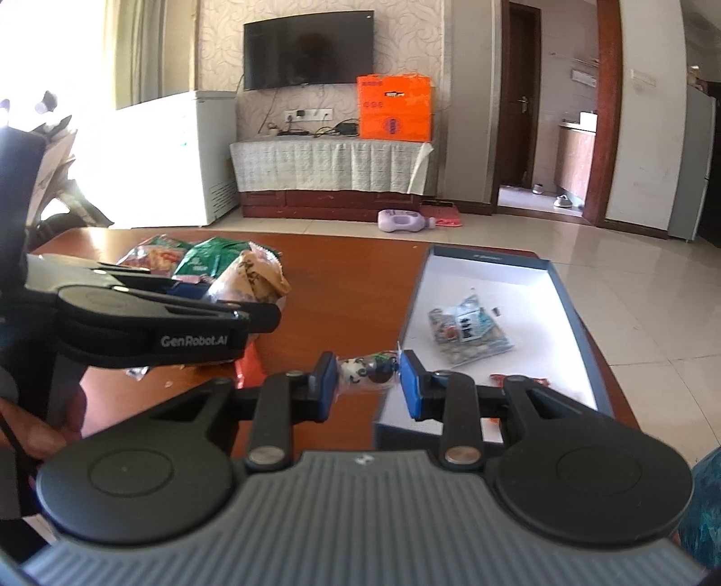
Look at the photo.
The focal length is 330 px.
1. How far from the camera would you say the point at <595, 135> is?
Roughly 2128 millimeters.
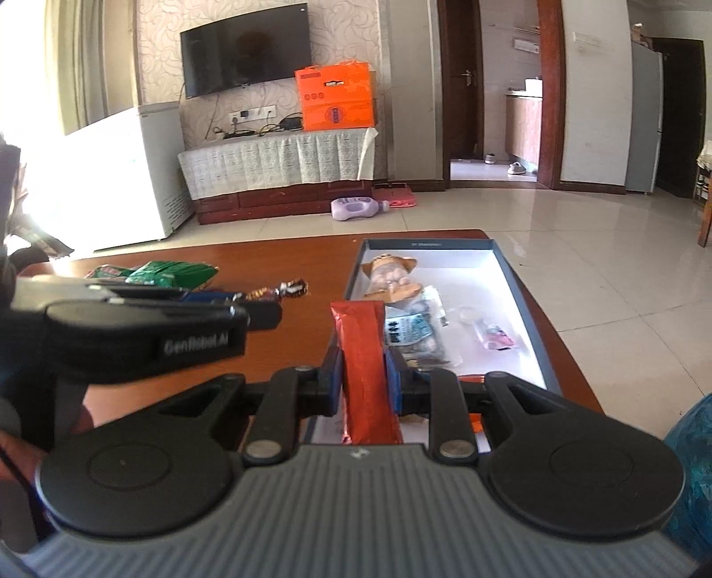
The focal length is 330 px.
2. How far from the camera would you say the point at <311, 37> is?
Roughly 1797 millimeters.
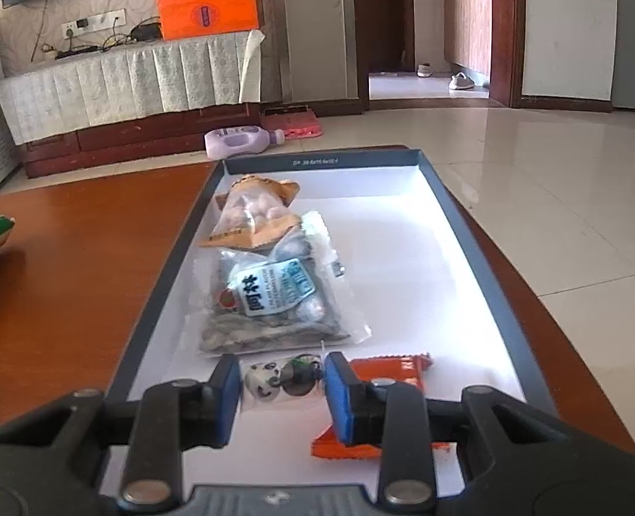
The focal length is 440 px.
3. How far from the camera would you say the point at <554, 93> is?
Roughly 2458 millimeters.
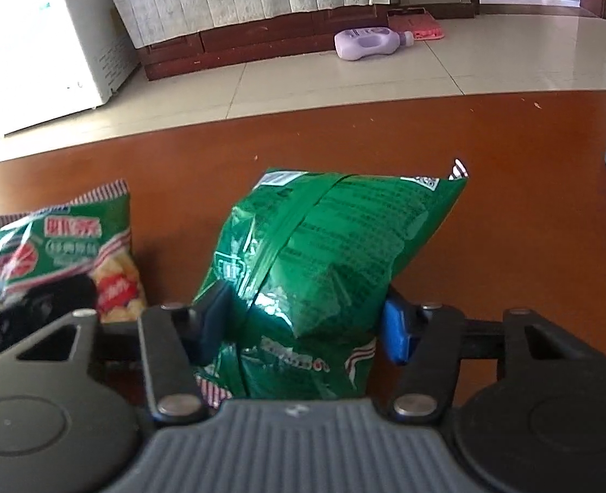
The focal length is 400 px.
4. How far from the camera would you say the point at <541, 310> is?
Roughly 175 millimeters.
